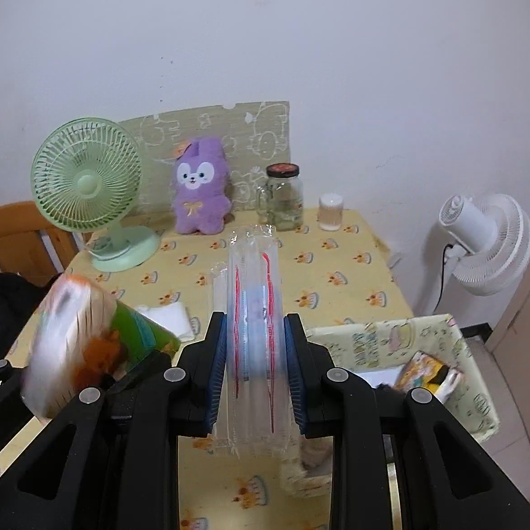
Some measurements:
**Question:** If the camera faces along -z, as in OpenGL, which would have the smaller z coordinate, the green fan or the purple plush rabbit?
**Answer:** The purple plush rabbit.

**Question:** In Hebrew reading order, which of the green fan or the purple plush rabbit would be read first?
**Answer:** The purple plush rabbit.

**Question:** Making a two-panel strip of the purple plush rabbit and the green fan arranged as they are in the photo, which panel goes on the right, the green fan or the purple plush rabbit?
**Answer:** The purple plush rabbit.

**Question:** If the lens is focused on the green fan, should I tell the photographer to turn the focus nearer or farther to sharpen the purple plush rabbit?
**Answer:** Farther.

